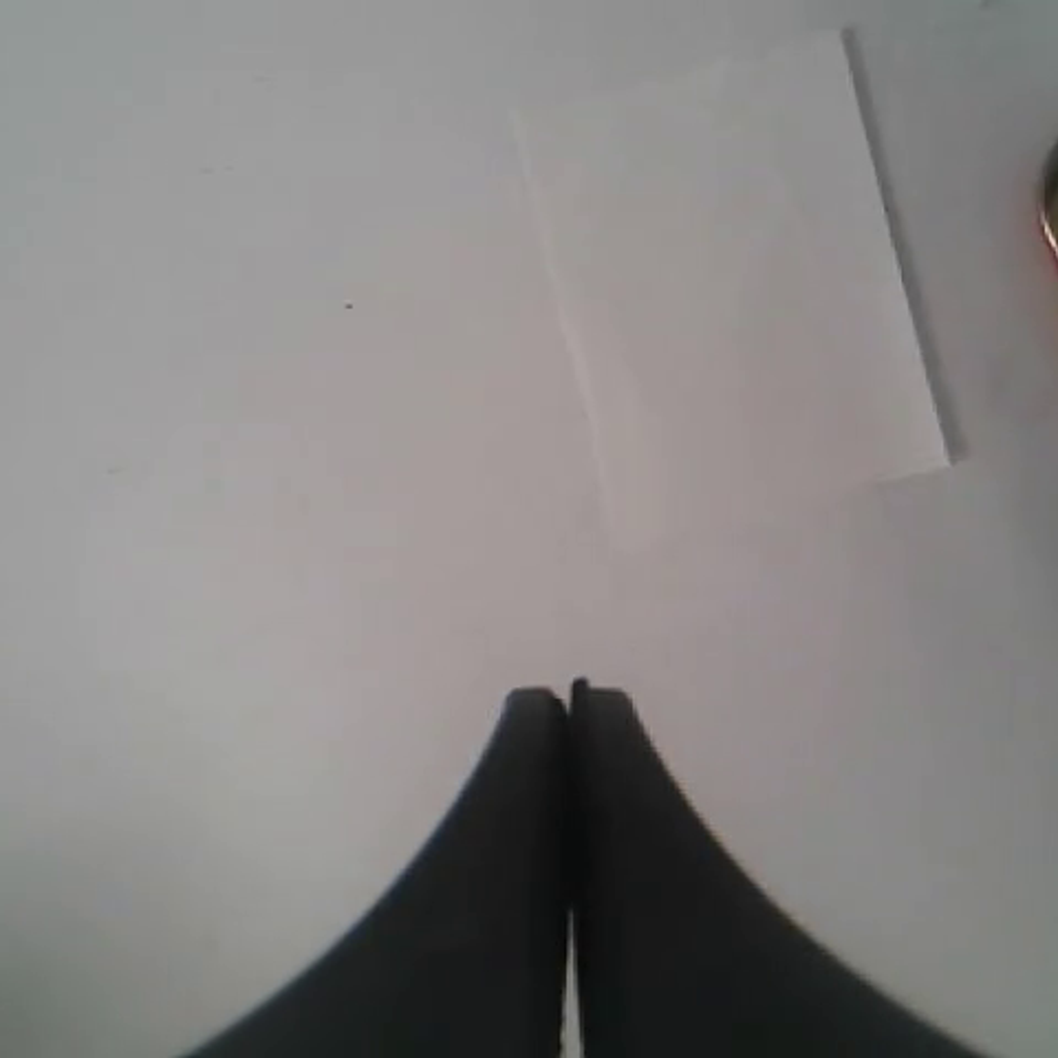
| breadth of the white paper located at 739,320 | 11 centimetres |
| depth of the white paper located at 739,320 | 34 centimetres |
